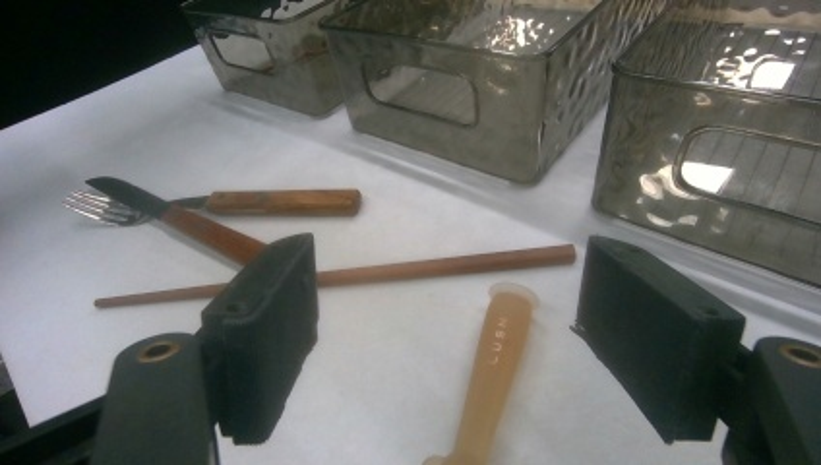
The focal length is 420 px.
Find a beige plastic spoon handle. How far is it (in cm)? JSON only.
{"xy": [508, 316], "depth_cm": 17.6}
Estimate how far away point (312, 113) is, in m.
0.34
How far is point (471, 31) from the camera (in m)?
0.40
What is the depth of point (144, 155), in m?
0.34
